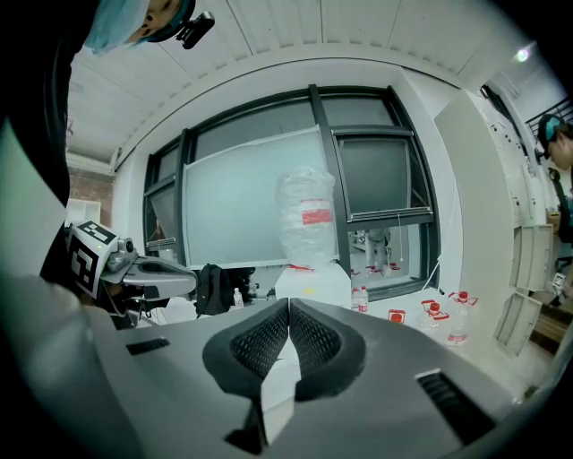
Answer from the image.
Estimate how far the spot at <402, 274> lies from the spot at <262, 127> in the physical scene.

Looks like 254.9 cm.

How far is the spot at <225, 307> from me, looking through this camera?

It's roughly 108.3 cm from the lens.

Depth comparison between the spot at <262, 127> and the spot at <225, 284>: which is farther?

The spot at <262, 127> is the more distant one.

I want the one farther from the camera, the spot at <186, 231> or the spot at <221, 270>.

The spot at <186, 231> is the farther one.

Between the spot at <225, 307> and the spot at <186, 231>, what's the distance?

Looks like 105.6 cm.

Which is the more faraway one, the spot at <228, 300> or the spot at <402, 274>?

The farther one is the spot at <402, 274>.

Distance, the spot at <228, 300> to the spot at <225, 284>?

That's roughly 16.2 cm.

